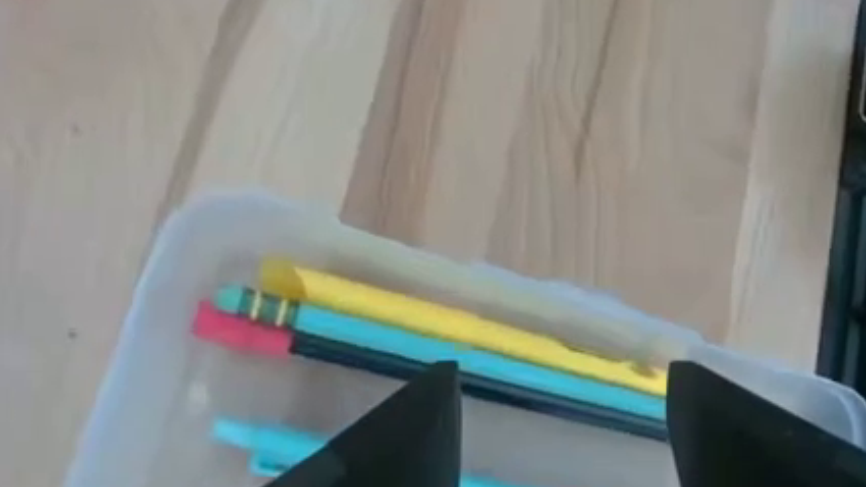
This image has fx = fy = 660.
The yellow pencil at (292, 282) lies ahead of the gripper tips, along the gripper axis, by 7 cm.
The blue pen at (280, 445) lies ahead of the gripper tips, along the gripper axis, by 5 cm.
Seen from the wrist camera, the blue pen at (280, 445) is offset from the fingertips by 7 cm left.
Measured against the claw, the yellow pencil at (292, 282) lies left.
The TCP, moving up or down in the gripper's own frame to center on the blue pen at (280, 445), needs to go 5 cm down.
